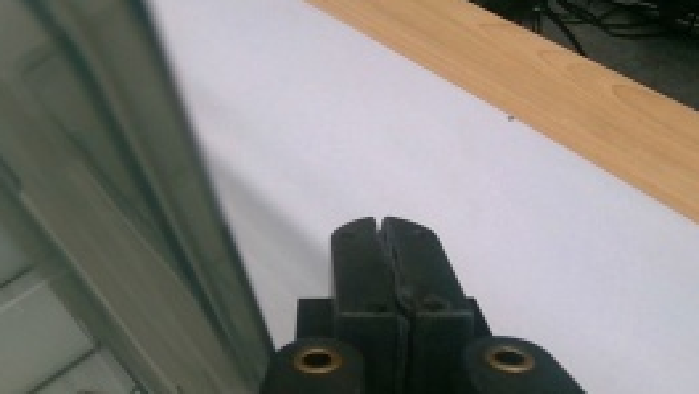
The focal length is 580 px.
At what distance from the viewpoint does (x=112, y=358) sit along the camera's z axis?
0.623 ft

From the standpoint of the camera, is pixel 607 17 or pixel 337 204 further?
pixel 607 17

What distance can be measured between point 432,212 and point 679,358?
0.101m

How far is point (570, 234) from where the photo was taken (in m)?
0.232

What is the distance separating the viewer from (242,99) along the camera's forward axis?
0.287 metres

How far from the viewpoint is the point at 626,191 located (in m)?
0.248

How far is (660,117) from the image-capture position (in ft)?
1.029

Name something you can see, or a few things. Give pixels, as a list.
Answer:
- lid (99, 152)

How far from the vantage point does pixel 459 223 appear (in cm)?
23.5

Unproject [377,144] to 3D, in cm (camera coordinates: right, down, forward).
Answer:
(1.3, -2.4, 26.6)

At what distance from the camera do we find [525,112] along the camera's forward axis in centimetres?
31.6

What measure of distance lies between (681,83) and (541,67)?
1.292 meters

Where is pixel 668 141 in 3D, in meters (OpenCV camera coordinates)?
(0.163, -0.028, 0.301)

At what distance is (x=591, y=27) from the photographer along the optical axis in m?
1.580

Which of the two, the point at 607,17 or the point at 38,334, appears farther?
the point at 607,17

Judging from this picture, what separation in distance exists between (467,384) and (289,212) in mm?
175

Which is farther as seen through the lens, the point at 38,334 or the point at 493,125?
the point at 493,125

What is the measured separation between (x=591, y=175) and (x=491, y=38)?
14.1cm
